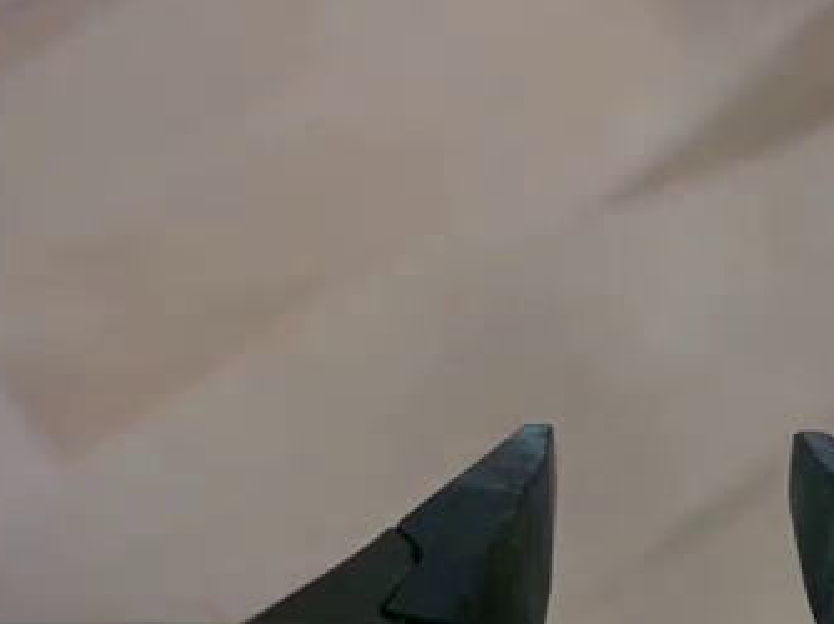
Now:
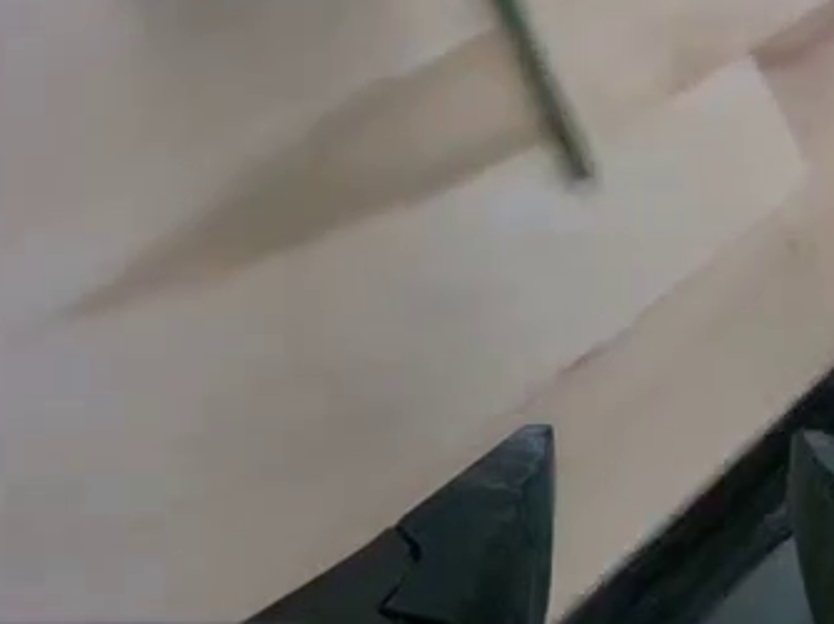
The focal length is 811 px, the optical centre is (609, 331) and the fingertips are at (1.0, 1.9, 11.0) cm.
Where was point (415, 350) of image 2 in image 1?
out of view
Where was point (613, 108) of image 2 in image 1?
out of view
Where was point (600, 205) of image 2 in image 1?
out of view
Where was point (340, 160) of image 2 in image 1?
[824, 61]
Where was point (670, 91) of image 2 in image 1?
out of view
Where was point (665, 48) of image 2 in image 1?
out of view
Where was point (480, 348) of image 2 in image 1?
out of view
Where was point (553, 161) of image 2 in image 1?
out of view
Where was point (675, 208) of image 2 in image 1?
out of view
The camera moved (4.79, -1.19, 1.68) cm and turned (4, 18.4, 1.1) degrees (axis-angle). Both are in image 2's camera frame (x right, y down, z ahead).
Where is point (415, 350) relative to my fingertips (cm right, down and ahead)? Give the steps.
Match in image 1: out of view, so can't triangulate
Depth by eye: about 19.1 cm
Right of the camera = (x - centre x) * depth / focal length = (415 - 609) * 19.1 / 811 = -4.6 cm
Down from the camera = (y - centre y) * depth / focal length = (350 - 331) * 19.1 / 811 = 0.4 cm
From the fingertips = (right, down, depth) - fingertips = (-4.6, 0.4, 19.1) - (1.0, 1.9, 11.0) = (-5.6, -1.5, 8.1) cm
Between the fingers? no
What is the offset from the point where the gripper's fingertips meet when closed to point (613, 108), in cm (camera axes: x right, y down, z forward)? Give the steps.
Match in image 1: out of view, so can't triangulate
Depth by eye: about 21.8 cm
Right of the camera = (x - centre x) * depth / focal length = (613 - 609) * 21.8 / 811 = 0.1 cm
Down from the camera = (y - centre y) * depth / focal length = (108 - 331) * 21.8 / 811 = -6.0 cm
From the fingertips = (right, down, depth) - fingertips = (0.1, -6.0, 21.8) - (1.0, 1.9, 11.0) = (-0.9, -7.9, 10.8) cm
Between the fingers? no
